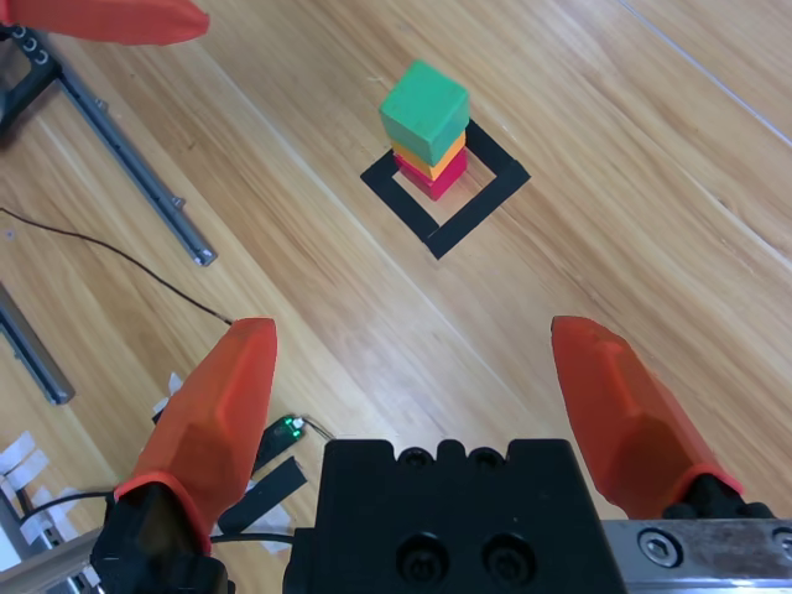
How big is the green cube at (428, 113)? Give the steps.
Physical span ≈ 5.2 cm
Opposite edges: (392, 89), (460, 135)
Span in the image = sqrt((460 - 392)^2 + (135 - 89)^2) = 82 px
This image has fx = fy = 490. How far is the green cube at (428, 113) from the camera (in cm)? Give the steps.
Depth = focal length * physical span / span in the image = 490 * 5.2 / 82 = 31.1 cm
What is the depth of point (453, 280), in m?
0.400
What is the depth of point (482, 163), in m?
0.405
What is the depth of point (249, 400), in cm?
11.7
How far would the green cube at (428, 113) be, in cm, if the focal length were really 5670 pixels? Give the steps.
Depth = focal length * physical span / span in the image = 5670 * 5.2 / 82 = 359.6 cm
